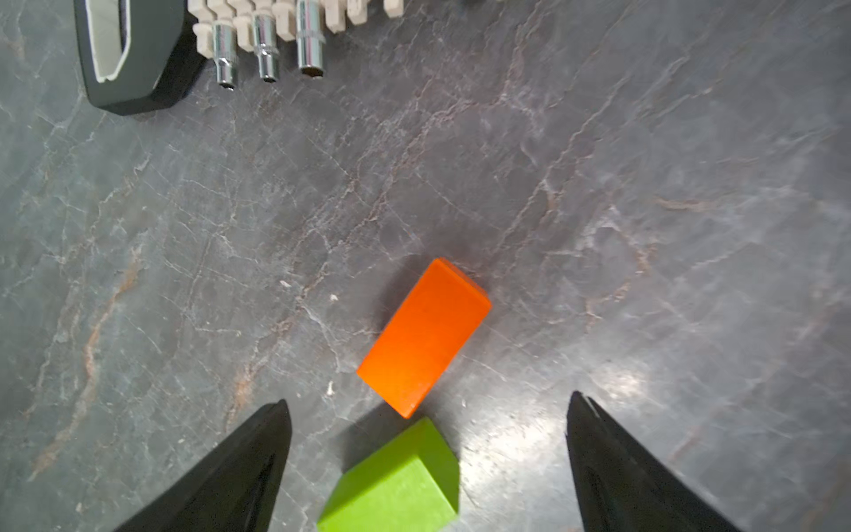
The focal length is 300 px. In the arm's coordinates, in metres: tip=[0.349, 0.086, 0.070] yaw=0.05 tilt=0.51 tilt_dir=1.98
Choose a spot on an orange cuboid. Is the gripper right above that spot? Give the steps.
Orange cuboid: pixel (423, 337)
Where the gripper would land: (452, 364)
Error right in the picture ≈ -0.009 m
Error up in the picture ≈ 0.019 m
Picture right, in the arm's axes = (cos(yaw), sin(yaw)) = (cos(0.05), sin(0.05)) = (0.999, 0.050)
Picture up, in the arm's axes = (-sin(yaw), cos(yaw)) = (-0.050, 0.999)
Move = error right * picture right + error up * picture up = -0.009 * (0.999, 0.050) + 0.019 * (-0.050, 0.999) = (-0.010, 0.019) m
New position = tip + move = (0.349, 0.086) + (-0.010, 0.019) = (0.339, 0.105) m
Distance to move = sqrt((-0.010)^2 + 0.019^2) = 0.021 m
Lined up (within 0.02 m)? 0.021 >= 0.02, so no
